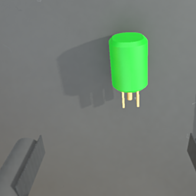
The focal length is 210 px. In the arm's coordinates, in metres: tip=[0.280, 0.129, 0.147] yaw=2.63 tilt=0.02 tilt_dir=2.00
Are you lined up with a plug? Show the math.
Plug: at (128, 63)
Where the gripper would land: (113, 76)
Offset right in the picture: about 0.011 m
Offset up in the picture: about 0.014 m
Picture right, in the arm's axes = (cos(yaw), sin(yaw)) = (cos(2.63), sin(2.63)) = (-0.872, 0.490)
Picture up, in the arm's axes = (-sin(yaw), cos(yaw)) = (-0.490, -0.872)
Move = offset right * picture right + offset up * picture up = 0.011 * (-0.872, 0.490) + 0.014 * (-0.490, -0.872) = (-0.016, -0.007) m
Goal = tip + move = (0.280, 0.129) + (-0.016, -0.007) = (0.264, 0.122) m
Length of the move = sqrt((-0.016)^2 + (-0.007)^2) = 0.017 m
Lined up (within 0.02 m)? 0.017 < 0.02, so yes
